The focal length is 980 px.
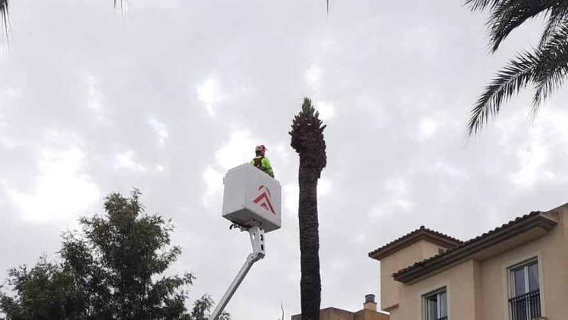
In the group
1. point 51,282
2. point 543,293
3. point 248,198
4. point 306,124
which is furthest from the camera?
point 51,282

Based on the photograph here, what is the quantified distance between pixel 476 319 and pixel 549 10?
1197 cm

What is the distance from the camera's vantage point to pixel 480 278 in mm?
26094

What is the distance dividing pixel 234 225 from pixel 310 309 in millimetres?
2020

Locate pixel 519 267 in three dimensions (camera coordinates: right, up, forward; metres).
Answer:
(6.06, -2.77, 25.20)

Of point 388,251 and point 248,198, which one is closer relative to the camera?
point 248,198

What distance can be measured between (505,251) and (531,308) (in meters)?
1.74

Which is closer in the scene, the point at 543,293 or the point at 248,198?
the point at 248,198

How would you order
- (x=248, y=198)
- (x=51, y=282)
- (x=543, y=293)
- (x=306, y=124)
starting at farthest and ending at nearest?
1. (x=51, y=282)
2. (x=543, y=293)
3. (x=306, y=124)
4. (x=248, y=198)

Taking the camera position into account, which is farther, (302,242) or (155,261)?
(155,261)

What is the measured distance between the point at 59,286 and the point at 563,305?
14.3 metres

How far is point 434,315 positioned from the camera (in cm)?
2712

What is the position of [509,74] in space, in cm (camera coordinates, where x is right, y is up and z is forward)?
(373, 141, 1617)

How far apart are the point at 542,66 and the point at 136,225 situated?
17148mm

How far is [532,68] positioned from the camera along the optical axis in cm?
1577

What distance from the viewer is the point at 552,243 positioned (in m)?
24.1

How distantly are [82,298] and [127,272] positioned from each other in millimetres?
1519

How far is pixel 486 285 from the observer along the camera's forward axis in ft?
85.2

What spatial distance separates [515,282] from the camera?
2539cm

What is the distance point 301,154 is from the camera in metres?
19.4

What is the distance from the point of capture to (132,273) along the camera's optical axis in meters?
29.4

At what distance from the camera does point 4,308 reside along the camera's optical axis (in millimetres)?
28656

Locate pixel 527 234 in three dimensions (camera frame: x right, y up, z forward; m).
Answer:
(6.10, -1.86, 24.50)
